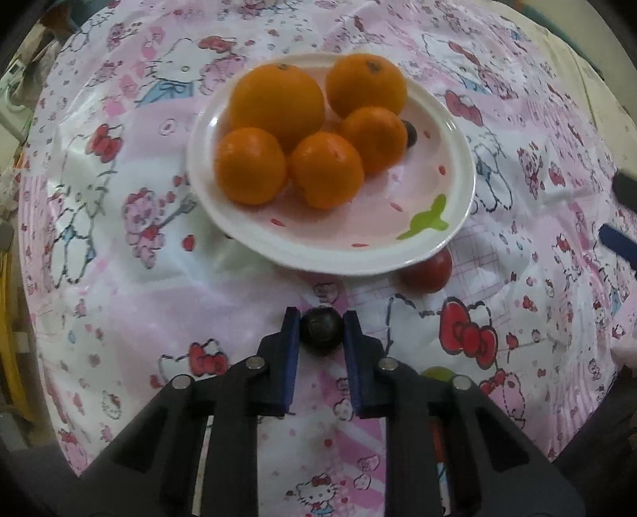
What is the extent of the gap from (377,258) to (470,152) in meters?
0.117

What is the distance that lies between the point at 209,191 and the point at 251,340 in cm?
8.4

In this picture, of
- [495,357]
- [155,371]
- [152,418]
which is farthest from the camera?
[495,357]

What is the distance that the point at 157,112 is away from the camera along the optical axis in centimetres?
13.9

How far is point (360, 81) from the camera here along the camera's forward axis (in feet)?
0.428

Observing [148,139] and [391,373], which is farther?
[148,139]

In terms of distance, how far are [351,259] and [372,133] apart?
0.250ft

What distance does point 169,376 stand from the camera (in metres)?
0.105

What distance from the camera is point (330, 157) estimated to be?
0.120m

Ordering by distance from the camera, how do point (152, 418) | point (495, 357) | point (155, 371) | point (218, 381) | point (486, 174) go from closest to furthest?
point (152, 418)
point (218, 381)
point (155, 371)
point (495, 357)
point (486, 174)

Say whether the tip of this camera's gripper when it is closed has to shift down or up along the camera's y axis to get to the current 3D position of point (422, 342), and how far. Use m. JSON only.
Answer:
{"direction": "down", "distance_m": 0.018}

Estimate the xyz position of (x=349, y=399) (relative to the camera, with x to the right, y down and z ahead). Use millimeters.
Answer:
(16, 79, 117)

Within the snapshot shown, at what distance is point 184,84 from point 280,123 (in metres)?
0.124

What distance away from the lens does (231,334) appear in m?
0.122

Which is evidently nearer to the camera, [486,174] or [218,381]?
[218,381]

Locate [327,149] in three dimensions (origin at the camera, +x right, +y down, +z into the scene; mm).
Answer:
(4, -55, 120)

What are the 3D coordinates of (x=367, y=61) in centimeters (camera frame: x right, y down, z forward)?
(3.3, -13.3, 12.7)

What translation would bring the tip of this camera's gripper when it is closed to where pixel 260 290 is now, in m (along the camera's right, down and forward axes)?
(-0.032, -0.015, 0.000)

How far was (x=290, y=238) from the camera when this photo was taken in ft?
0.427

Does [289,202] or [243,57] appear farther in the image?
[243,57]

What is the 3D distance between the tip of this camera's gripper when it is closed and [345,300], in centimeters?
1.8

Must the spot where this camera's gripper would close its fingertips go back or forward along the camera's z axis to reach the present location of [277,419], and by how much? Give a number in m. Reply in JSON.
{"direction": "back", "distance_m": 0.021}

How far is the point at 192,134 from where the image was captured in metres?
0.129

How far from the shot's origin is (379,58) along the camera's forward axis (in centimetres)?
13.0

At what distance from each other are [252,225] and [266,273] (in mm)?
28

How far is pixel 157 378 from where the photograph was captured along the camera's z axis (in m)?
0.102

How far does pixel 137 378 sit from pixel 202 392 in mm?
79
